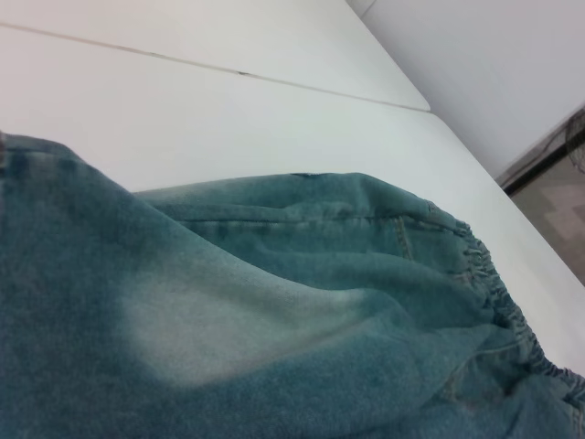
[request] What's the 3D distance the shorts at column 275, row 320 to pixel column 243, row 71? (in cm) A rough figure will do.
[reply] 31 cm
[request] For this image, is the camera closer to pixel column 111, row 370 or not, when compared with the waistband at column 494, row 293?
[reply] Yep
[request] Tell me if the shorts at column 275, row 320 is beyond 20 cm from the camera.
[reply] Yep
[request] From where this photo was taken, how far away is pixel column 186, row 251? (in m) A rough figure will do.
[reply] 0.30 m
